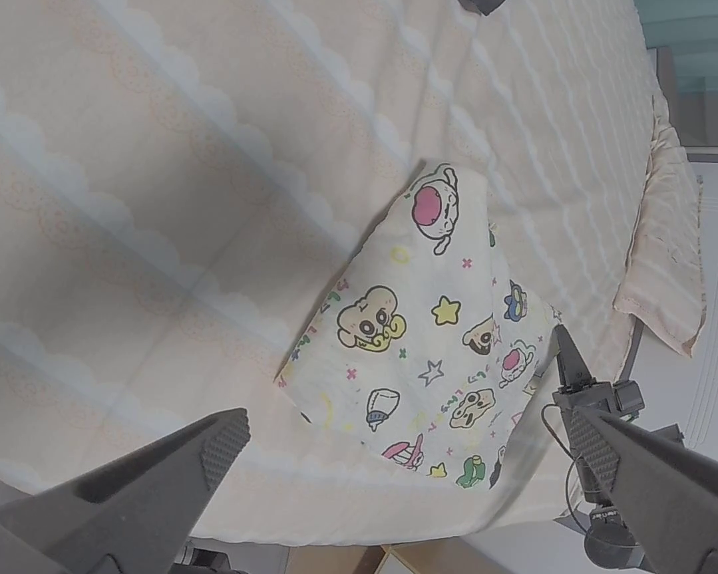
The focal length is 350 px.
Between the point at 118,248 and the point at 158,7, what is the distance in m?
0.124

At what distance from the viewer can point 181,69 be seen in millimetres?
150

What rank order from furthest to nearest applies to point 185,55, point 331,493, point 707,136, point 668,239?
point 707,136 → point 668,239 → point 331,493 → point 185,55

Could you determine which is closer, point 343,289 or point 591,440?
point 591,440

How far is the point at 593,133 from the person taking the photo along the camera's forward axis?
17.99 inches

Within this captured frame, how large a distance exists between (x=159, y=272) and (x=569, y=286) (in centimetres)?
52.4

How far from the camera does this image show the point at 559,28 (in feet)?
1.154

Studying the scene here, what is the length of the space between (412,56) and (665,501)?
28.5 cm

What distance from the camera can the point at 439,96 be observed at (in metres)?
0.249

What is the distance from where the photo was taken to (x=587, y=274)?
0.520 metres

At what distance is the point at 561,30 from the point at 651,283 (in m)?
0.641

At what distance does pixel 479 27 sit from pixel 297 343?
321 millimetres

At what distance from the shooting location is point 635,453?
59 millimetres

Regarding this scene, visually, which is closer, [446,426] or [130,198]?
[130,198]

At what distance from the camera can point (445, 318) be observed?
0.787ft

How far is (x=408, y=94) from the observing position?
23.2 cm

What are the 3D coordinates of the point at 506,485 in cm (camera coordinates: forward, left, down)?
(48.7, -22.6, 32.6)

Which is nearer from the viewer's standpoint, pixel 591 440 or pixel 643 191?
pixel 591 440

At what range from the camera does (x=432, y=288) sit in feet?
0.748

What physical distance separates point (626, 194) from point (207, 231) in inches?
32.74

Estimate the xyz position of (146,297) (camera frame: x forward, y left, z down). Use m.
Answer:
(0.166, 0.109, 0.007)

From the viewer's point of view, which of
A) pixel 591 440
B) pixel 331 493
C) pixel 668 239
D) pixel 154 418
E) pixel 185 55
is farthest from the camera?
pixel 668 239

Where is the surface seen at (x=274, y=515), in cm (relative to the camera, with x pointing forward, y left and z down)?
(23.8, 6.7, 17.3)
